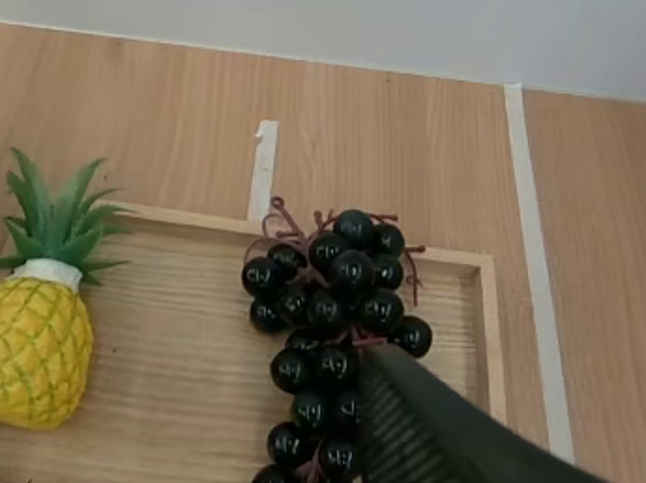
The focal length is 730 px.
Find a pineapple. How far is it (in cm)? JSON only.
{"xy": [21, 358], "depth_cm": 30.6}
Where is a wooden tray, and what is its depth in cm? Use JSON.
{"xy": [158, 452], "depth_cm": 34.2}
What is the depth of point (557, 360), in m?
0.387
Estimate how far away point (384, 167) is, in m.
0.454
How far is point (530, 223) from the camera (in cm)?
43.6
